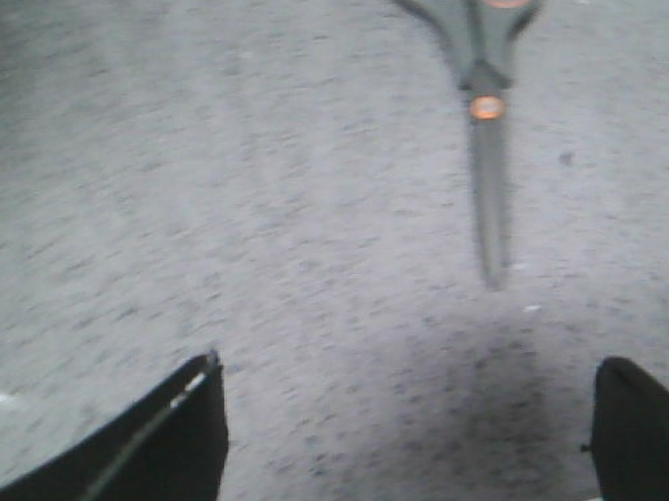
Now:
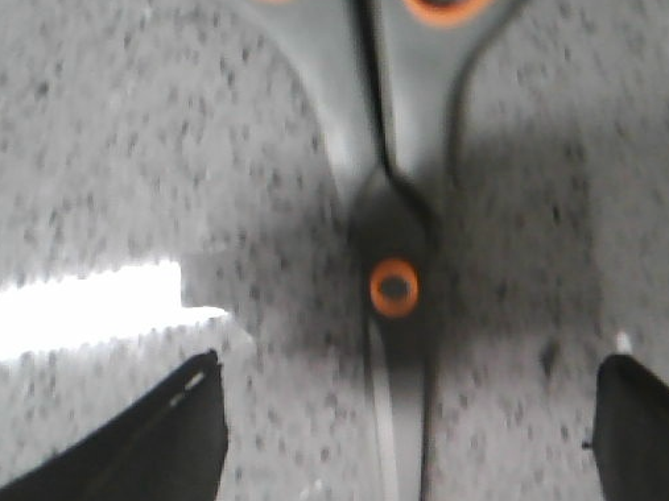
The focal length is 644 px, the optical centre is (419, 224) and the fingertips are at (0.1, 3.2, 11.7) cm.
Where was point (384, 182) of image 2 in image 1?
[483, 65]
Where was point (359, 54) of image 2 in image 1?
[470, 20]
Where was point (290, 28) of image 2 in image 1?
[440, 7]
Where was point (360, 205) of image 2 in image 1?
[472, 74]
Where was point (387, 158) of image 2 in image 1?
[484, 58]
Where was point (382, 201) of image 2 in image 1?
[481, 73]
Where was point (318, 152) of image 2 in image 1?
[449, 65]
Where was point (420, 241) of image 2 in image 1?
[499, 91]
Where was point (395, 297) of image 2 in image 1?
[488, 110]
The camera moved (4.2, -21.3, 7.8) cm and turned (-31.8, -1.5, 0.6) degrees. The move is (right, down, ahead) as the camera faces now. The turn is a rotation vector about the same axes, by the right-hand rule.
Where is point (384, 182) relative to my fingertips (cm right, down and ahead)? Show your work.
Same point in image 1: (483, 65)
Lens distortion: small
Corrected for the turn = (483, 65) rotated by (31.8, 1.5, -0.6) degrees = (524, -438)
Parallax in y = -438 − 182 = -620 px
Pixels from centre = -438 − 224 = -662 px
Depth = (focal length × move down − pixels from centre × move ahead) / parallax = (644 × (-21.3) − (-662) × 7.8) / (-620) = (-13717.2 − (-5163.6)) / (-620) = -8553.6 / (-620) = 13.8 cm
Right of the camera = (x − centre x) × depth / focal length = (384 − 419) × 13.8 / 644 = -0.8 cm
Down from the camera = (y − centre y) × depth / focal length = (182 − 224) × 13.8 / 644 = -0.9 cm
Offset = (right, down, depth) − fingertips = (-0.8, -0.9, 13.8) − (0.1, 3.2, 11.7) = (-0.9, -4.1, 2.1) cm
Between the fingers? no
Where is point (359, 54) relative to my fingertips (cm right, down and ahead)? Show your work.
Same point in image 1: (470, 20)
Lens distortion: small
Corrected for the turn = (470, 20) rotated by (31.8, 1.5, -0.6) degrees = (510, -530)
Parallax in y = -530 − 54 = -584 px
Pixels from centre = -530 − 224 = -754 px
Depth = (focal length × move down − pixels from centre × move ahead) / parallax = (644 × (-21.3) − (-754) × 7.8) / (-584) = (-13717.2 − (-5881.2)) / (-584) = -7836 / (-584) = 13.4 cm
Right of the camera = (x − centre x) × depth / focal length = (359 − 419) × 13.4 / 644 = -1.2 cm
Down from the camera = (y − centre y) × depth / focal length = (54 − 224) × 13.4 / 644 = -3.5 cm
Offset = (right, down, depth) − fingertips = (-1.2, -3.5, 13.4) − (0.1, 3.2, 11.7) = (-1.3, -6.7, 1.7) cm
Between the fingers? no
